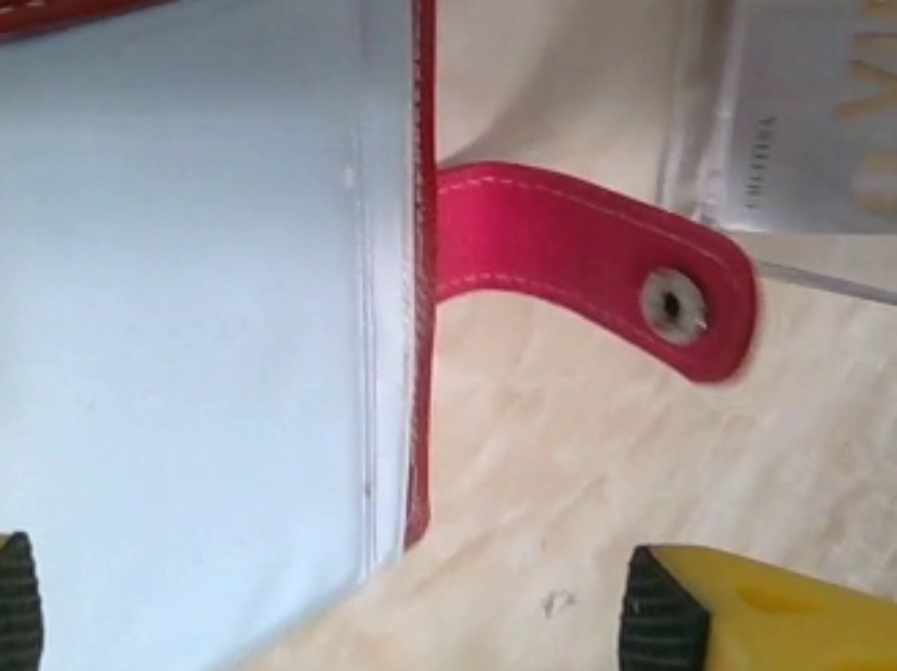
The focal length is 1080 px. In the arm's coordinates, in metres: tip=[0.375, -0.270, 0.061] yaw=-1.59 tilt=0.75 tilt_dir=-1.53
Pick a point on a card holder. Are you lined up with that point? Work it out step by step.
Card holder: pixel (154, 246)
Going straight down, the gripper lands at: (111, 417)
Gap right in the image: about 0.007 m
Gap up in the image: about 0.019 m
Image right, in the arm's axes = (cos(yaw), sin(yaw)) = (cos(-1.59), sin(-1.59)) = (-0.019, -1.000)
Image up, in the arm's axes = (-sin(yaw), cos(yaw)) = (1.000, -0.019)
Move = gap right * image right + gap up * image up = 0.007 * (-0.019, -1.000) + 0.019 * (1.000, -0.019) = (0.019, -0.007) m
New position = tip + move = (0.375, -0.270) + (0.019, -0.007) = (0.394, -0.277) m
Distance to move = sqrt(0.019^2 + (-0.007)^2) = 0.02025 m
Lined up (within 0.02 m)? 0.02025 >= 0.02, so no
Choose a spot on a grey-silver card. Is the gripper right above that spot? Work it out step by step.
Grey-silver card: pixel (887, 1)
Going straight down, the gripper lands at: (111, 417)
Gap right in the image: about 0.140 m
Gap up in the image: about 0.028 m
Image right, in the arm's axes = (cos(yaw), sin(yaw)) = (cos(-1.59), sin(-1.59)) = (-0.019, -1.000)
Image up, in the arm's axes = (-sin(yaw), cos(yaw)) = (1.000, -0.019)
Move = gap right * image right + gap up * image up = 0.140 * (-0.019, -1.000) + 0.028 * (1.000, -0.019) = (0.025, -0.141) m
New position = tip + move = (0.375, -0.270) + (0.025, -0.141) = (0.400, -0.411) m
Distance to move = sqrt(0.025^2 + (-0.141)^2) = 0.143 m
Lined up (within 0.02 m)? 0.143 >= 0.02, so no
